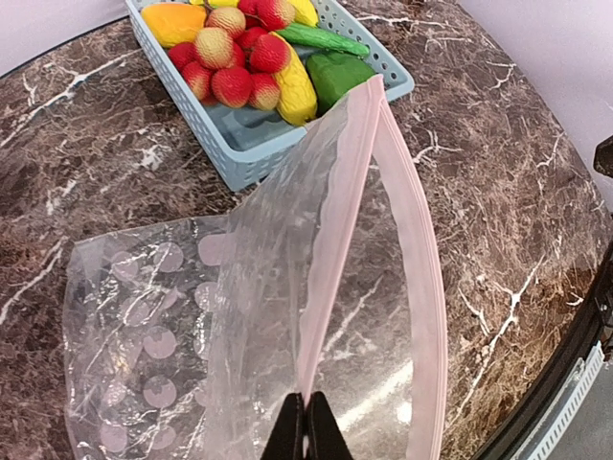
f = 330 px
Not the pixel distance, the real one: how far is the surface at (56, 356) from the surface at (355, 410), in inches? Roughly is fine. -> 11 in
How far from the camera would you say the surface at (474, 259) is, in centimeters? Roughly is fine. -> 35 cm
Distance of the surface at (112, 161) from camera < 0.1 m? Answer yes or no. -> no
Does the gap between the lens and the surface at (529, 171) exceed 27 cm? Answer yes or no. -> yes
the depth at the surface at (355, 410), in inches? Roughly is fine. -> 11 in
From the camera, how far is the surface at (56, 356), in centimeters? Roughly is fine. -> 23 cm
